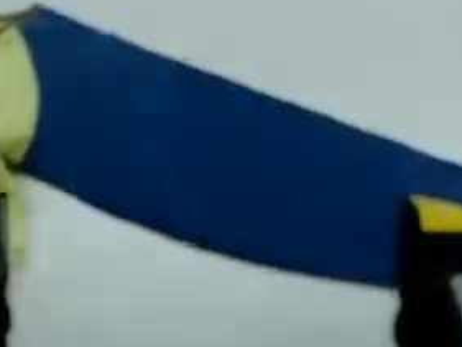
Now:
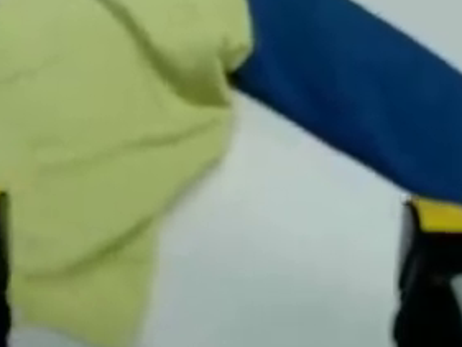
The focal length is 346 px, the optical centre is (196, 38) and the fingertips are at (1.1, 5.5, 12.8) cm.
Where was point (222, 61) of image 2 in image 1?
[3, 154]
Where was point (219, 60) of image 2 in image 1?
out of view
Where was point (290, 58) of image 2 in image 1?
[73, 127]
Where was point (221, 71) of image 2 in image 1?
[3, 164]
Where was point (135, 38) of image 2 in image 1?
out of view
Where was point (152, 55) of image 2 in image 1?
out of view
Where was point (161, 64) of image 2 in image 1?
out of view
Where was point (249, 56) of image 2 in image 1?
[33, 139]
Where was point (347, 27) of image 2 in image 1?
[129, 76]
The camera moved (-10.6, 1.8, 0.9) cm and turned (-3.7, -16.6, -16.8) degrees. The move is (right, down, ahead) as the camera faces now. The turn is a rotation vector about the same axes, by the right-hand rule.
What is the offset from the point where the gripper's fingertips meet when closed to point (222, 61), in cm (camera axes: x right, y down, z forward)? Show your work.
Match in image 1: (3, 154)
Lens distortion: too large to triangulate
Estimated depth ≈ 23.5 cm
Right of the camera = (x - centre x) × depth / focal length = (222 - 196) × 23.5 / 346 = 1.8 cm
Down from the camera = (y - centre y) × depth / focal length = (61 - 38) × 23.5 / 346 = 1.6 cm
Offset = (right, down, depth) - fingertips = (1.8, 1.6, 23.5) - (1.1, 5.5, 12.8) = (0.7, -3.9, 10.7) cm
Would the fingertips close on that exact spot? no
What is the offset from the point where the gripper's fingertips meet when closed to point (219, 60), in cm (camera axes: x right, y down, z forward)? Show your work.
Match in image 1: out of view, so can't triangulate
Estimated depth ≈ 23.2 cm
Right of the camera = (x - centre x) × depth / focal length = (219 - 196) × 23.2 / 346 = 1.5 cm
Down from the camera = (y - centre y) × depth / focal length = (60 - 38) × 23.2 / 346 = 1.5 cm
Offset = (right, down, depth) - fingertips = (1.5, 1.5, 23.2) - (1.1, 5.5, 12.8) = (0.4, -4.0, 10.4) cm
Would the fingertips close on that exact spot? no
